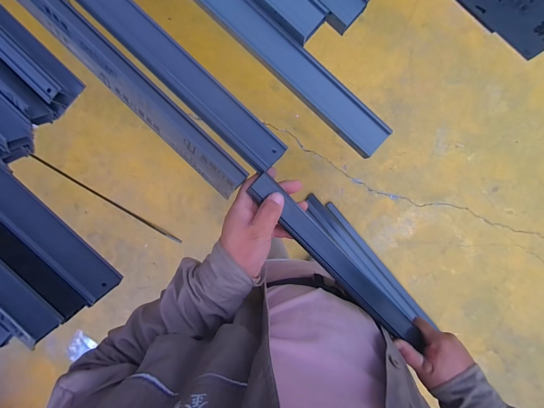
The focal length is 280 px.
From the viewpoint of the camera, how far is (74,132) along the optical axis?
1.459 m

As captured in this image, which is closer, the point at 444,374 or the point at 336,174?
the point at 444,374

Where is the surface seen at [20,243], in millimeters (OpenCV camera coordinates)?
(-309, 49, 350)

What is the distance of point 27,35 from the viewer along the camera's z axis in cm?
37.8

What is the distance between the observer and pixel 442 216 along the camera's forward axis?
143.6 centimetres

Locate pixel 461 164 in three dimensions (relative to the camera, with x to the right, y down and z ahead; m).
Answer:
(0.974, -0.202, 1.460)

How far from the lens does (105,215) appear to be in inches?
58.58

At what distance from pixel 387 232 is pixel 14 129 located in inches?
56.18

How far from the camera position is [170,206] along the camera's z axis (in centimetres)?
147.9

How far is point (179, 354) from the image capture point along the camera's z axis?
29.4 centimetres

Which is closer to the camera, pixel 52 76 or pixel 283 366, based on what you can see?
pixel 283 366

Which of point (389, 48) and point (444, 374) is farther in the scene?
point (389, 48)

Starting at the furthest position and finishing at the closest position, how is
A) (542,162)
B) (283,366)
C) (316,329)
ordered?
(542,162) → (316,329) → (283,366)

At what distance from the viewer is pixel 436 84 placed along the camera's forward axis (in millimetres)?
1424

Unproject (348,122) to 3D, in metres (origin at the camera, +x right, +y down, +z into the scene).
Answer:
(0.104, -0.111, 0.387)

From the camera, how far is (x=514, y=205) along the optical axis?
142.1 centimetres

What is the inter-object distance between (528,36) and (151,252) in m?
1.508

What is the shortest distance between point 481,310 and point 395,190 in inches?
28.92

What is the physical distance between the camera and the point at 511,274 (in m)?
1.396

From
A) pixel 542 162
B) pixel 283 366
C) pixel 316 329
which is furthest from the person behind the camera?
pixel 542 162

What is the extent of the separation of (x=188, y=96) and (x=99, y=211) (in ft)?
4.566

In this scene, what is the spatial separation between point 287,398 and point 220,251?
0.163m

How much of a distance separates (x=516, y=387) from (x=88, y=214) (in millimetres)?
2355
